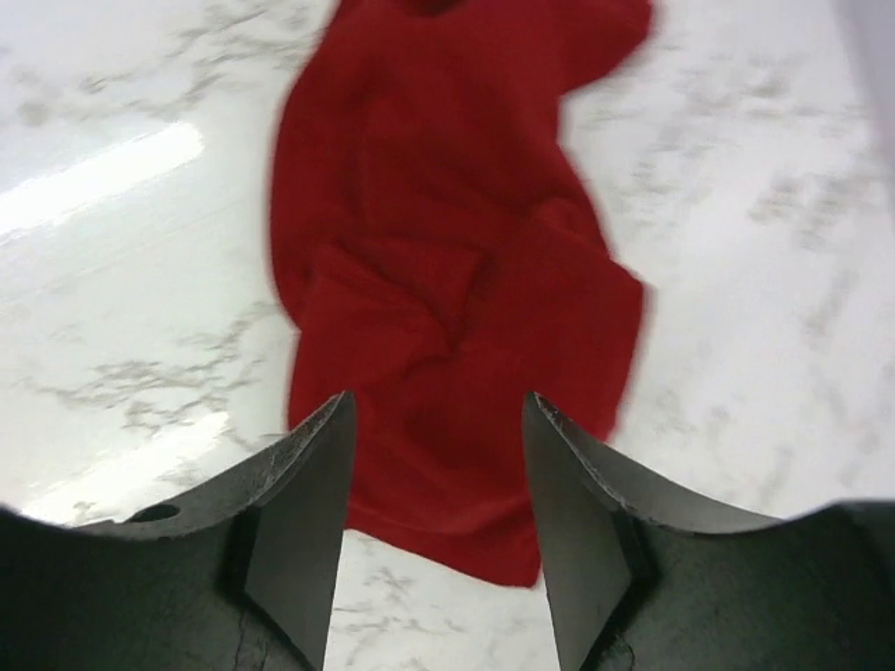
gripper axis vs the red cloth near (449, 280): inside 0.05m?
no
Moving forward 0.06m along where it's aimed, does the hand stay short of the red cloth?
yes
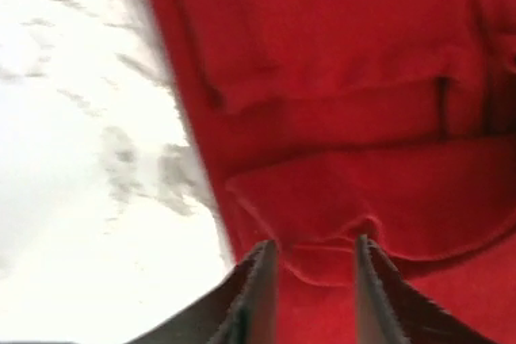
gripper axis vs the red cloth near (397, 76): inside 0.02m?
no
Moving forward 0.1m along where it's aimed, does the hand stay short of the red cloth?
no
